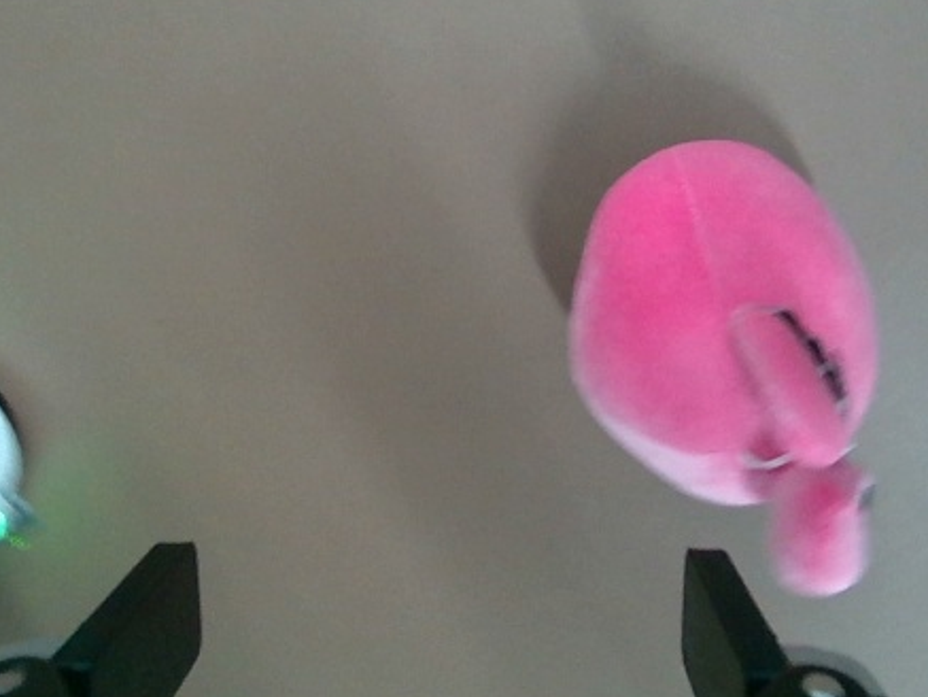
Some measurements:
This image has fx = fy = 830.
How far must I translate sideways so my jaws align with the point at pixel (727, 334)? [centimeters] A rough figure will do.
right 10
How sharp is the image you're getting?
It's a bit soft and grainy, with little fine detail.
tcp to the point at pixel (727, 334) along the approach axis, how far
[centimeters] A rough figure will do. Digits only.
17
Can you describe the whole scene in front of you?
A pink plush object with a rounded body and a smaller dangling part lies on a plain greyish-beige surface, towards the right. My two dark gripper fingers show at the bottom corners. At the left edge, a pale object with a green glow is only partly in view.
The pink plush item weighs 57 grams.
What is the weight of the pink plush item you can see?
57 grams
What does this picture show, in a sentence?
It shows a pink plush item on a plain greyish surface, seen between and beyond my dark gripper fingers, with part of a pale, green-lit object at the left edge.
